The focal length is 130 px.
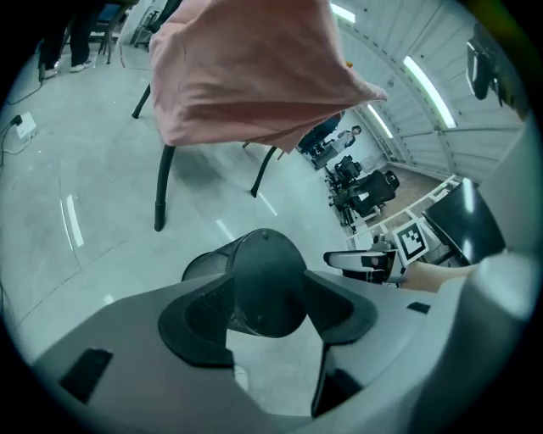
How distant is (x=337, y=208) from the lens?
93.72 inches

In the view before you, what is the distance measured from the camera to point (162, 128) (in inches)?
8.02

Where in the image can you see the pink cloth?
[247,68]

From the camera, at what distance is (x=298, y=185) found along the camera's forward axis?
1.394 meters

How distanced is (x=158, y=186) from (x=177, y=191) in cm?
15.7

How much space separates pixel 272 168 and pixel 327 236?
2.913ft

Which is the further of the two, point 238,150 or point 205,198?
point 238,150

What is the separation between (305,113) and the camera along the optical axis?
0.301 m

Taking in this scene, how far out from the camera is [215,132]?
0.816 ft

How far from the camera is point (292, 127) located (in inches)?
13.95

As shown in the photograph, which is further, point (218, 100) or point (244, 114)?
point (244, 114)

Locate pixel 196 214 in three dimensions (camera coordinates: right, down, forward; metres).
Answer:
(-0.267, 0.004, 0.427)

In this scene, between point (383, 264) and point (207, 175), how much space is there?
675 millimetres

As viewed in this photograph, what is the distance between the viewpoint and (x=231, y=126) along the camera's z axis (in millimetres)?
258

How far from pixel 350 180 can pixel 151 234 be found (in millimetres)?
3817

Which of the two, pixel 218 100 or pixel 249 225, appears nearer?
pixel 218 100

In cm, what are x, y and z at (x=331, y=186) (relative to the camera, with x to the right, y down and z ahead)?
(171.6, -75.5, 335.3)

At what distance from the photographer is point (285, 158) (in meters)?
1.575
